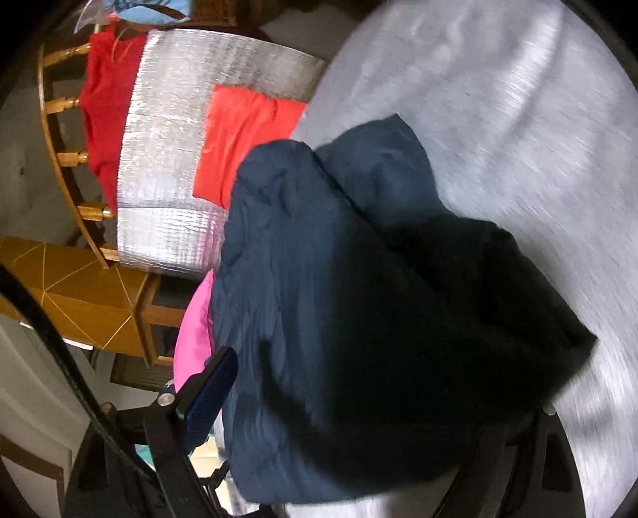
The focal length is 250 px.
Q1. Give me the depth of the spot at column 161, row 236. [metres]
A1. ~0.853m

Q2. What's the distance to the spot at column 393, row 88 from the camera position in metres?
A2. ~0.164m

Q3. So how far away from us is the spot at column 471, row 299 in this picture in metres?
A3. ~0.089m

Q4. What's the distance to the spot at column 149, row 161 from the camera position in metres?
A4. ~0.645m

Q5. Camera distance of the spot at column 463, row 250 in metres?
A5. ~0.096m

